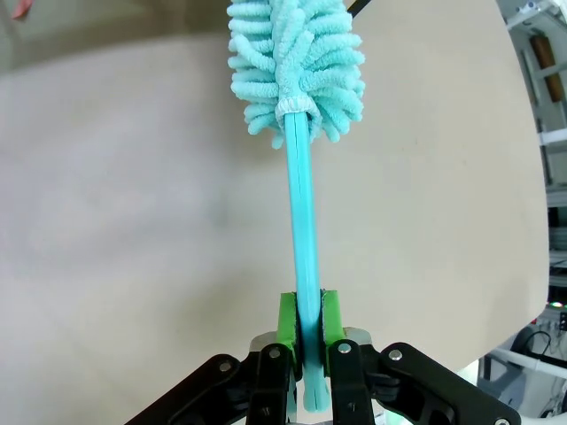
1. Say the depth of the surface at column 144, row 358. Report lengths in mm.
235 millimetres.
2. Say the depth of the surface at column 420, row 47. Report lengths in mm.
328 millimetres.
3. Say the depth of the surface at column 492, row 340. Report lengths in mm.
370 millimetres.
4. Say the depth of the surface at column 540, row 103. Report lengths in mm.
1936 millimetres.
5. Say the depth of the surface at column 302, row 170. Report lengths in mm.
124 millimetres.
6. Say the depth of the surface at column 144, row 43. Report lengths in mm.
235 millimetres.
